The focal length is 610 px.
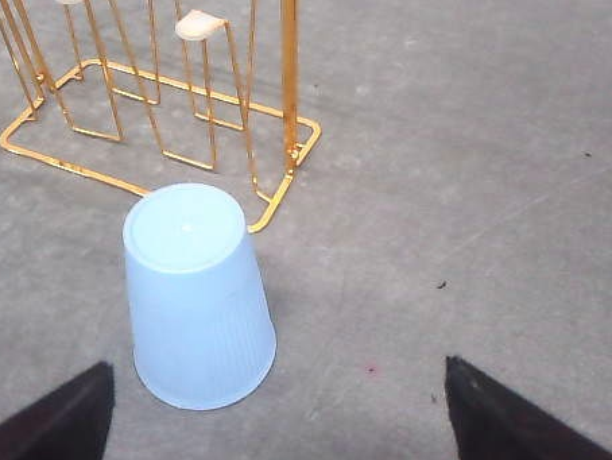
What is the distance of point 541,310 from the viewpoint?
1.257 feet

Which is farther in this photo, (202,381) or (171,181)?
(171,181)

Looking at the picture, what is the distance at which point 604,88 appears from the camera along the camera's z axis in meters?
0.535

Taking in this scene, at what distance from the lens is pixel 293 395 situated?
1.117 ft

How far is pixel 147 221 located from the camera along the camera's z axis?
0.894 feet

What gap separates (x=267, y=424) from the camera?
1.079 feet

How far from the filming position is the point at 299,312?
377 mm

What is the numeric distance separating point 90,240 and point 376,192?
0.204 meters

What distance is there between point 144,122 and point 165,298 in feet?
0.855

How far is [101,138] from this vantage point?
47.8 cm

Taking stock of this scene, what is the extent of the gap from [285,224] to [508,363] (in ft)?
0.551

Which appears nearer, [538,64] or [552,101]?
[552,101]

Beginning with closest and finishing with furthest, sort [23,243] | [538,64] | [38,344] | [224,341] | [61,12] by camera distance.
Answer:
[224,341]
[38,344]
[23,243]
[538,64]
[61,12]

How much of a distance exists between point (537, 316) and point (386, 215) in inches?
4.64

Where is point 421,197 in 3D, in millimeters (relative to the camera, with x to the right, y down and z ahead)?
(83, -23, 445)

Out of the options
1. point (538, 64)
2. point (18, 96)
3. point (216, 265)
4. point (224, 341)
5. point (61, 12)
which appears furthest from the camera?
point (61, 12)

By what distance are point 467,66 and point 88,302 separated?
38.1 centimetres

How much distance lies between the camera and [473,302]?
1.265ft

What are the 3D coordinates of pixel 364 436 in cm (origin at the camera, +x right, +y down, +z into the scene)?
(3.1, 11.0, 32.7)

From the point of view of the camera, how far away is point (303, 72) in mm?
542

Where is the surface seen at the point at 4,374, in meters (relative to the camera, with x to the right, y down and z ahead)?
(-0.172, 0.082, 0.343)

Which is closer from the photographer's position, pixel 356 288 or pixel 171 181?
pixel 356 288

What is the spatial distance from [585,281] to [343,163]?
0.184 m
